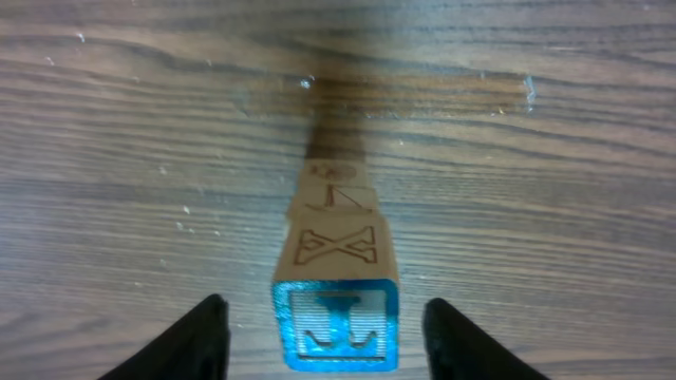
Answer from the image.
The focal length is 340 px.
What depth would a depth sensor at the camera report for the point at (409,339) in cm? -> Approximately 20.4 cm.
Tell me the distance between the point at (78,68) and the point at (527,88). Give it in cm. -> Somewhere around 19.5 cm.
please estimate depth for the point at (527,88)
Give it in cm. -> 14.5 cm.
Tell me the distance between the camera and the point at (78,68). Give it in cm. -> It's roughly 14.9 cm from the lens.
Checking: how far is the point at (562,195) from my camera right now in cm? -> About 16.3 cm.
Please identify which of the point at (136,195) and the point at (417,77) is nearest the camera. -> The point at (417,77) is closest.
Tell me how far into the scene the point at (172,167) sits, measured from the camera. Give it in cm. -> Maybe 16.6 cm.
